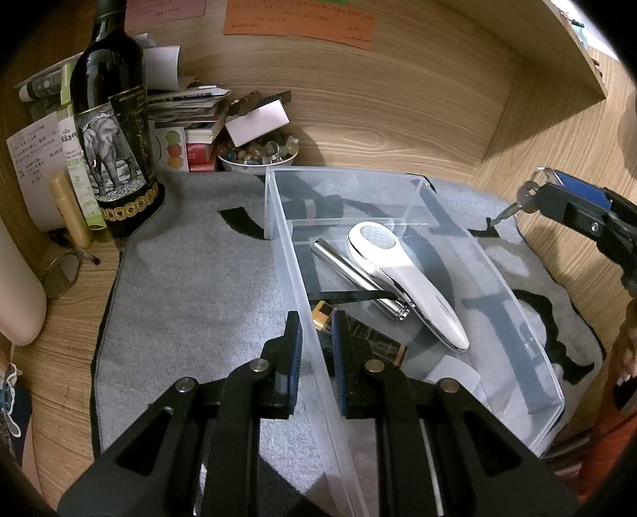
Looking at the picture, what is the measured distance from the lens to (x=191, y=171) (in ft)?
0.798

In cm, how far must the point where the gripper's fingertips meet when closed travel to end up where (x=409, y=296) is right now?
9.5

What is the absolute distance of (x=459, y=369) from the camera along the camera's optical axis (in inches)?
5.34

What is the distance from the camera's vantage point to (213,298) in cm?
18.3

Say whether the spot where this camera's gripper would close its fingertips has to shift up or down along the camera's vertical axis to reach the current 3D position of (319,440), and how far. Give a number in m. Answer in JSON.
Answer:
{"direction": "down", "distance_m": 0.081}

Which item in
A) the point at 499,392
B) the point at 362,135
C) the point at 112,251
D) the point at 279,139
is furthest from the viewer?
the point at 362,135

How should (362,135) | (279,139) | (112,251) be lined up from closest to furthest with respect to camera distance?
1. (112,251)
2. (279,139)
3. (362,135)

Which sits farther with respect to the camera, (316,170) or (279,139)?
(279,139)

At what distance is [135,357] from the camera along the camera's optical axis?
0.134 metres

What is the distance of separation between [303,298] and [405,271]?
0.379 ft

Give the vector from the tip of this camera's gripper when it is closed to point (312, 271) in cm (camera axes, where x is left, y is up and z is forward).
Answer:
(0.5, 2.2, 9.1)

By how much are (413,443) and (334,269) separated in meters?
0.179

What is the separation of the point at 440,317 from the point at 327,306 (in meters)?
0.094

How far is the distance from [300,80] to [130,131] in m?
0.248

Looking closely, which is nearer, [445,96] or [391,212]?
[391,212]

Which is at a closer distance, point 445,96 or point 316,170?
point 316,170

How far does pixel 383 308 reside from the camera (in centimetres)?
19.3

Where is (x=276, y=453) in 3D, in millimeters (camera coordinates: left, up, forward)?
(27, -123, 115)

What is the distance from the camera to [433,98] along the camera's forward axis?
32.6 centimetres

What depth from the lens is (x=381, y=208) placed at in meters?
0.250

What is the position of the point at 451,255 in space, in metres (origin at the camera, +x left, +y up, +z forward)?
(-0.124, 0.001, 0.205)

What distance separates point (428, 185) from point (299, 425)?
0.241 metres

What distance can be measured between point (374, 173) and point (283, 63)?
8.69 inches

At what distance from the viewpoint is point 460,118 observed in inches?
14.03

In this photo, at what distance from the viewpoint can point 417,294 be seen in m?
0.188

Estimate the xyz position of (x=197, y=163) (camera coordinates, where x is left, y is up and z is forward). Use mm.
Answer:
(138, 107, 240)

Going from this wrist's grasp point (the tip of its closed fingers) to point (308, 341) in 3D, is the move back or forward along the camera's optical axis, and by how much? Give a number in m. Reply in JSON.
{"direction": "back", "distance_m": 0.027}
